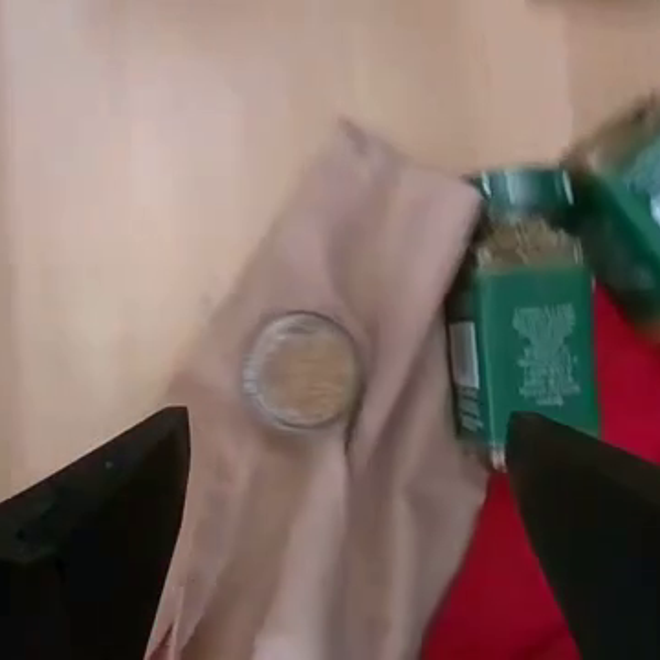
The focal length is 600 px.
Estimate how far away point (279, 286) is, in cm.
23.5
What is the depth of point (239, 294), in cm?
23.5
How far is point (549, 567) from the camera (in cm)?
9.2
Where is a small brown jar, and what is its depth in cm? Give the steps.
Location: (303, 369)
Edges: (301, 312), (301, 433)
Size in the image = 433 - 312 = 121 px
Physical size ~ 4.6 cm
Distance from the camera = focal length * physical size / size in the image = 600 * 4.6 / 121 = 22.8 cm
